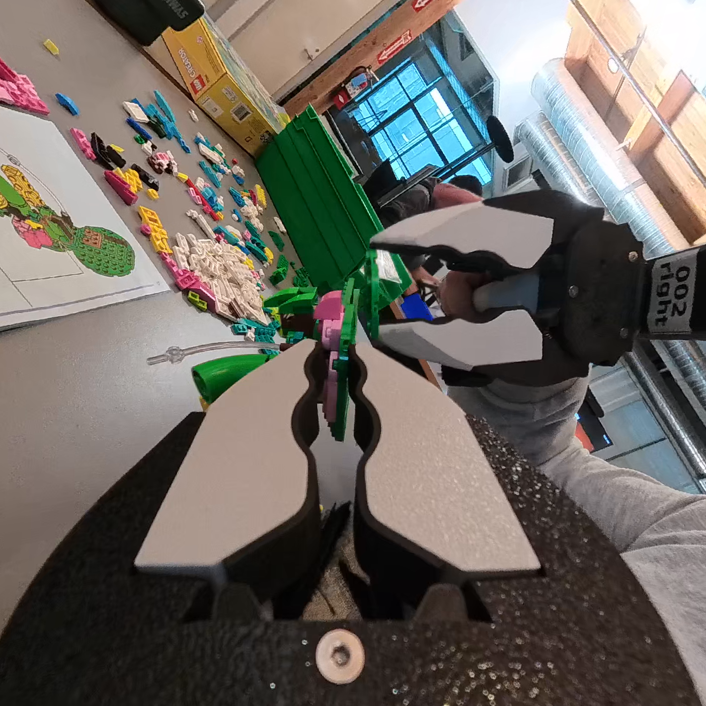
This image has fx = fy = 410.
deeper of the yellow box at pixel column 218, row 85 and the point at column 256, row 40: The point at column 256, row 40.
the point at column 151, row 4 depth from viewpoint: 45.3 cm.
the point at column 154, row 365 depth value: 23.3 cm.
